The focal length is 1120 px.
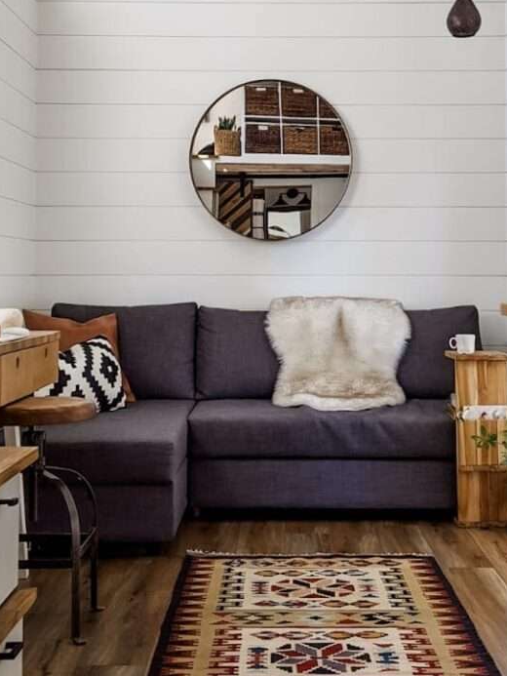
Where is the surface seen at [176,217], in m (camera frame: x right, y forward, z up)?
(-0.37, 5.41, 0.59)

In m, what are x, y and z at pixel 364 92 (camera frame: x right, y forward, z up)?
(0.54, 5.36, 1.20)

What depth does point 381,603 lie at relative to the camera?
3602 millimetres

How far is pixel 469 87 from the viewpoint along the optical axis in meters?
5.35

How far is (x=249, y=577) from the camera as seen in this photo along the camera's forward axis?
391 cm

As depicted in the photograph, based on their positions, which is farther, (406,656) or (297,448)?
(297,448)

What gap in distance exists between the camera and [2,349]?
9.06ft

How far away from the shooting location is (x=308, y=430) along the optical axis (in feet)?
15.4

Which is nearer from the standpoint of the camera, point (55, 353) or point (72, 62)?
point (55, 353)

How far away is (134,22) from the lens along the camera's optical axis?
5.36 m

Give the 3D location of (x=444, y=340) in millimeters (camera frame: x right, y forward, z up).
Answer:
(870, 5122, -9)

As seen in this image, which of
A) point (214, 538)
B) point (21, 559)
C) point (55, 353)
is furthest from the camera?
point (214, 538)

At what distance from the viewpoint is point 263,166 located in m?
5.34

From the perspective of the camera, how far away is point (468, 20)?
4.92m

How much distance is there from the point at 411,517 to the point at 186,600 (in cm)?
146

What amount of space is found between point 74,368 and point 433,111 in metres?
2.14

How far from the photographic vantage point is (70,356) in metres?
4.67

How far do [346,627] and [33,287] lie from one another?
2685 millimetres

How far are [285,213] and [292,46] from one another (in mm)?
824

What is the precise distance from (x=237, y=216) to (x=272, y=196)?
0.63 feet

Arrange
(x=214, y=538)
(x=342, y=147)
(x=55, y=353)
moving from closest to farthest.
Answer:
(x=55, y=353) → (x=214, y=538) → (x=342, y=147)

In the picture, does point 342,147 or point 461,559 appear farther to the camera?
point 342,147

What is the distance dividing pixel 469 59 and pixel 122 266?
197 centimetres
